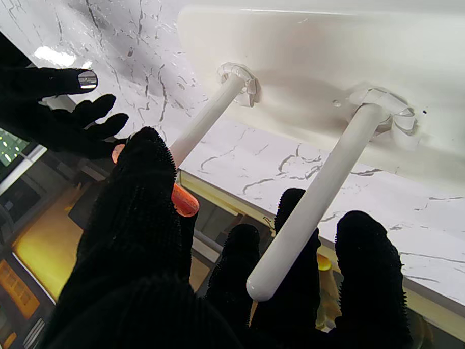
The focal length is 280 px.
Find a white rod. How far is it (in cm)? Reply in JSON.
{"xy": [278, 259], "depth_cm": 9.6}
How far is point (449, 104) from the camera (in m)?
0.093
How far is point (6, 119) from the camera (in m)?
0.256
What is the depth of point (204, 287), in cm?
68.0
